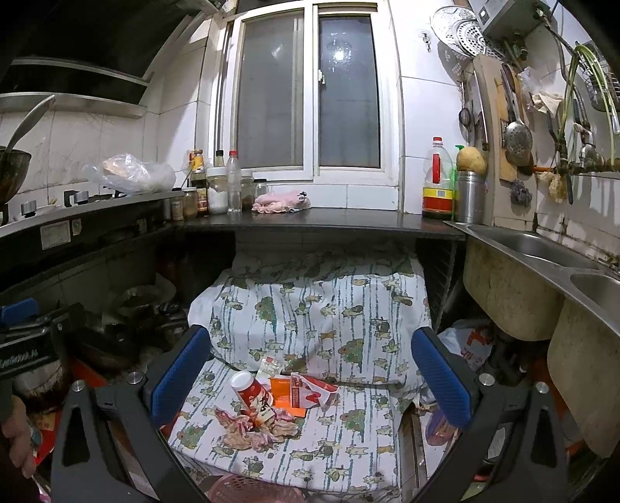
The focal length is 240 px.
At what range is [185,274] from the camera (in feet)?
2.490

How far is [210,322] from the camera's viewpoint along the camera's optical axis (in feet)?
2.159

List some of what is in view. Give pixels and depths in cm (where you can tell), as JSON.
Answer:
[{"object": "white lid", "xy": [241, 379], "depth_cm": 52.2}, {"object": "patterned cloth", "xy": [322, 310], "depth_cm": 58.4}, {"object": "dark counter", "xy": [310, 223], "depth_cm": 55.9}, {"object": "steel sink", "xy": [543, 248]}, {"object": "pink mesh basket", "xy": [248, 490]}]

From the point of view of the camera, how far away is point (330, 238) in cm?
89.6

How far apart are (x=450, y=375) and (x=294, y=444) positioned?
1.779 ft

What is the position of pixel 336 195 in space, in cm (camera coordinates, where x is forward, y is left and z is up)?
(93.3, -11.3, 25.0)

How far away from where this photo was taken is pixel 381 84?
81.1cm

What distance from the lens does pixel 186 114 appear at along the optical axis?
857 millimetres

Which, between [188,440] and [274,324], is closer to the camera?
[188,440]

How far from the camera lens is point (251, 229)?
1.847 ft

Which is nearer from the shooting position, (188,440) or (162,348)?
(188,440)

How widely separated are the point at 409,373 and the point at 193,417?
59.8cm

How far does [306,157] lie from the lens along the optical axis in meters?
0.921

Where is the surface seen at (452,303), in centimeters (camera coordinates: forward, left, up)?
(61.9, -43.3, -13.8)

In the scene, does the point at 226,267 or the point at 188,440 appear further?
the point at 226,267

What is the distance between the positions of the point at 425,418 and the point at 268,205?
934 mm

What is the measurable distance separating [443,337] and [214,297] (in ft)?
2.403

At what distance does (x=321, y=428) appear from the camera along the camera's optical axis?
48.3 centimetres
